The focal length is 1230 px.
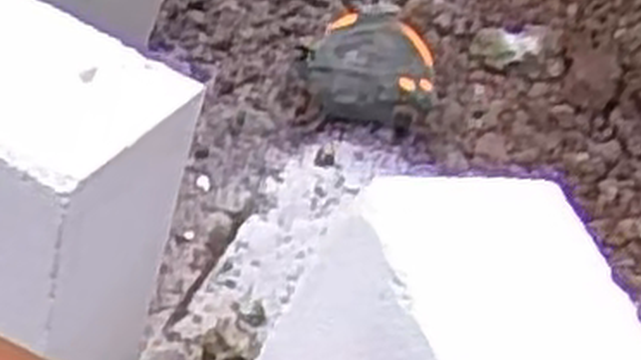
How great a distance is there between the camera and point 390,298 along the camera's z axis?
45.2 centimetres

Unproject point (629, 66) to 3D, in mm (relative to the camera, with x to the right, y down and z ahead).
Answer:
(204, -75, 821)

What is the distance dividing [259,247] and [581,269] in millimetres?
278

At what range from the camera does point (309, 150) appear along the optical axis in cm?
76.3

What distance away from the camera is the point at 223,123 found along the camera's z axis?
0.788m

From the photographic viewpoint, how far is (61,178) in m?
0.468

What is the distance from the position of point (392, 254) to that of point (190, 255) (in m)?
0.275

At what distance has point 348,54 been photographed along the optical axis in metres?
0.757

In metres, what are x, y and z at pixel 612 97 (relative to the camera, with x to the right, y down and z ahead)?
(0.190, -0.054, 0.806)

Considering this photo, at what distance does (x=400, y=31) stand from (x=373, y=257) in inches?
13.04

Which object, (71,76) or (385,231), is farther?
(71,76)

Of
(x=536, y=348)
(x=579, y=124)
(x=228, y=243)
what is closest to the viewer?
(x=536, y=348)

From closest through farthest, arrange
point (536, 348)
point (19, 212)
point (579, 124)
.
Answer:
point (536, 348) → point (19, 212) → point (579, 124)

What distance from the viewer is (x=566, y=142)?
0.804 m

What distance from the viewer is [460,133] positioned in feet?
2.600

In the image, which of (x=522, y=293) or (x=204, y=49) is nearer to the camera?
(x=522, y=293)

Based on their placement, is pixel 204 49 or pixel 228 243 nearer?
pixel 228 243

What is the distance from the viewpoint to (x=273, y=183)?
75.2cm

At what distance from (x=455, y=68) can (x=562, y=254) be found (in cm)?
35.1

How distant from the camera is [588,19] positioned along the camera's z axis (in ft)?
2.733

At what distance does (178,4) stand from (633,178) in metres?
0.326

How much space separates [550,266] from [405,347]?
6.6cm

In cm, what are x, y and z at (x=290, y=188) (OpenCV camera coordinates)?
(-1.8, 0.5, 74.9)
